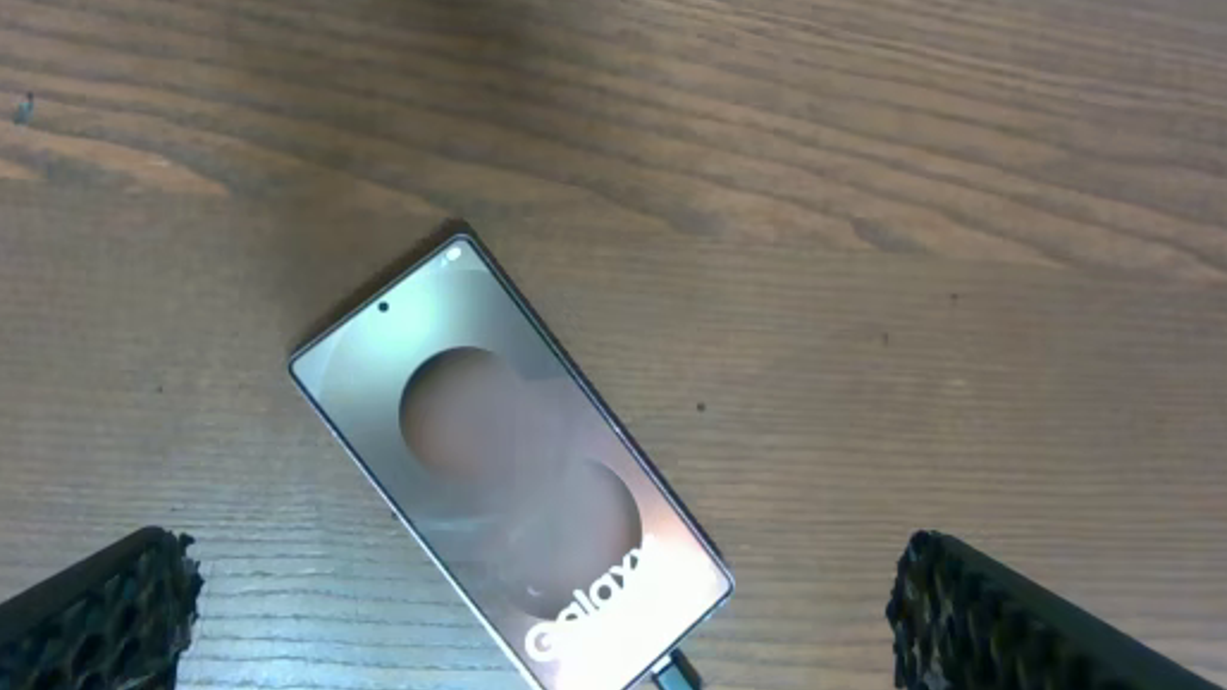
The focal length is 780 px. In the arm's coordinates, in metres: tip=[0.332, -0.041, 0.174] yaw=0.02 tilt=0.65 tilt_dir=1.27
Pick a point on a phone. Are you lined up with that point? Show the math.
Phone: at (445, 387)
Where the gripper would land if lowered straight down: (427, 476)
Error right in the picture ≈ 0.005 m
Error up in the picture ≈ 0.031 m
Picture right, in the arm's axes = (cos(yaw), sin(yaw)) = (cos(0.02), sin(0.02)) = (1.000, 0.020)
Picture up, in the arm's axes = (-sin(yaw), cos(yaw)) = (-0.020, 1.000)
Move = error right · picture right + error up · picture up = 0.005 · (1.000, 0.020) + 0.031 · (-0.020, 1.000) = (0.004, 0.031) m
New position = tip + move = (0.332, -0.041) + (0.004, 0.031) = (0.336, -0.010) m
Length of the move = √(0.004² + 0.031²) = 0.031 m
Lined up (within 0.02 m)? 0.031 ≥ 0.02, so no
